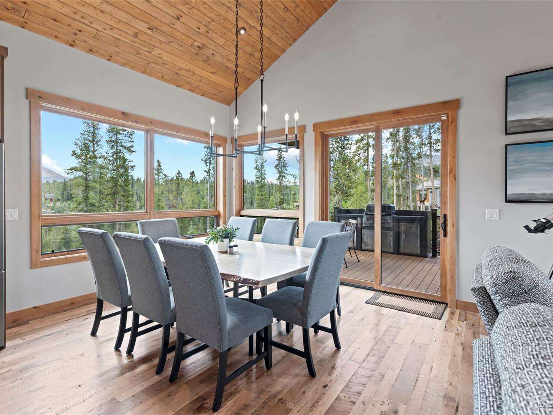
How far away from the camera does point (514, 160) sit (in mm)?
2838

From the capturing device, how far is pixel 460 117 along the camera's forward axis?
10.4 feet

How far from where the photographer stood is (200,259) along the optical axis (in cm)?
166

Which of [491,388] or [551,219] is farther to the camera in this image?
[551,219]

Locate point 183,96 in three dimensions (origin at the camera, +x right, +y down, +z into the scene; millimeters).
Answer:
(-1471, -1780, 4711)

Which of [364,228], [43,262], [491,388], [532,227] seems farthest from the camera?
[364,228]

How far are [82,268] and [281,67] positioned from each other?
4033 mm

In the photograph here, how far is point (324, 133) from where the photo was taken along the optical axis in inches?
172

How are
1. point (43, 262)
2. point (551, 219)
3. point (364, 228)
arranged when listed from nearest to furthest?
point (551, 219) → point (43, 262) → point (364, 228)

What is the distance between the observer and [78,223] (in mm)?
3623

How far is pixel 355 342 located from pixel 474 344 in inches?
61.4

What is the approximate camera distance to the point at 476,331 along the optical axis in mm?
2656

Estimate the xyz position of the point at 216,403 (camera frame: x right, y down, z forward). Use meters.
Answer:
(-0.35, 1.16, 1.73)

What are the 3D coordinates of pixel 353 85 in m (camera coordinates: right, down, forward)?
(1.08, -1.70, 3.97)

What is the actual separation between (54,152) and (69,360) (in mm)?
2361

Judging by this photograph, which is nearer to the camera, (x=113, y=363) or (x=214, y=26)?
(x=113, y=363)

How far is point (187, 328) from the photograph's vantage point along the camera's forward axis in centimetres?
191

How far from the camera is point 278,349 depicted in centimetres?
247

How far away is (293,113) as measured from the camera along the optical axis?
4597mm

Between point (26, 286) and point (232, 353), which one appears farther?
point (26, 286)

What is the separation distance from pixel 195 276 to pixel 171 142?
352cm

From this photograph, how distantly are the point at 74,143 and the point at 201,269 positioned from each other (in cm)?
305

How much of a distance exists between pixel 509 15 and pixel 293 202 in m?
3.43
